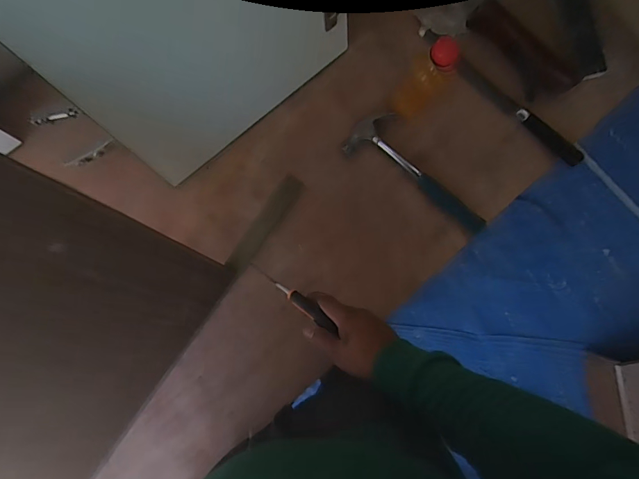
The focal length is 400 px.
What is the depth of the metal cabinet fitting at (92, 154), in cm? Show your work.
Opposite edges: (65, 166), (113, 139)
True span ≈ 6.7 cm
Apparent span = √((113 - 65)² + (166 - 139)²) = 55 px
Depth = focal length · true span / apparent span = 400 · 6.7 / 55 = 48.7 cm
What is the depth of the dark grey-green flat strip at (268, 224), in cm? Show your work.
Opposite edges: (298, 178), (231, 271)
True span ≈ 17.2 cm
Apparent span = √((298 - 231)² + (271 - 178)²) = 115 px
Depth = focal length · true span / apparent span = 400 · 17.2 / 115 = 59.8 cm
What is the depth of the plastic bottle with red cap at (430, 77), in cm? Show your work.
Opposite edges: (454, 39), (402, 117)
True span ≈ 12.8 cm
Apparent span = √((454 - 402)² + (117 - 39)²) = 94 px
Depth = focal length · true span / apparent span = 400 · 12.8 / 94 = 54.5 cm
